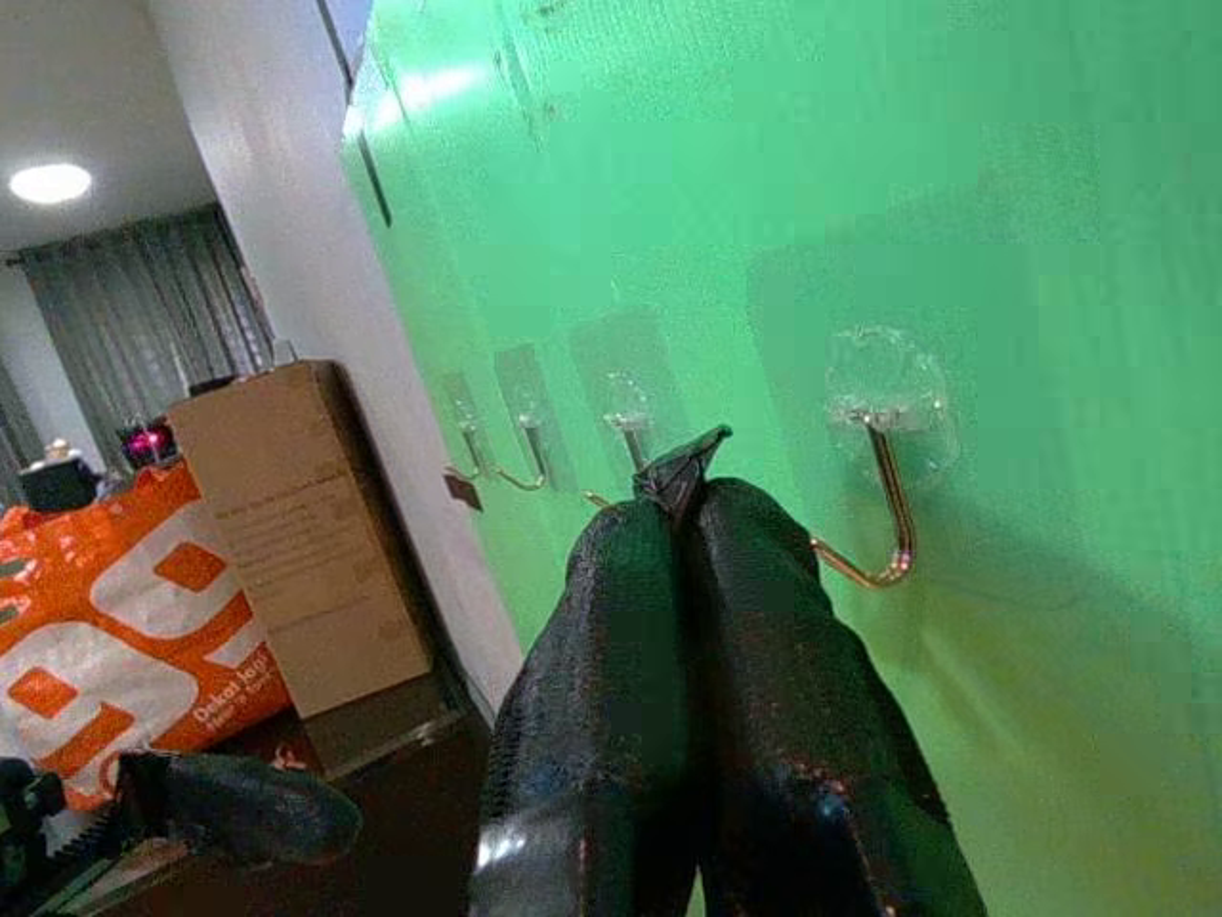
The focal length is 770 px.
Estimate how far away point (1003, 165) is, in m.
0.085
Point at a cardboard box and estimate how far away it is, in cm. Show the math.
Position in the image: (273, 444)
Opposite edges: (249, 379), (366, 694)
Span in the image = sqrt((366 - 249)^2 + (694 - 379)^2) = 336 px
Physical span: about 39.1 cm
Distance from the camera = focal length * physical span / span in the image = 770 * 39.1 / 336 = 89.6 cm
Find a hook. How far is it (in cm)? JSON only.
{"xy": [898, 572], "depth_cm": 12.0}
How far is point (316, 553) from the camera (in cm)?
88.8
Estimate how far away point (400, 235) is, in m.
0.373
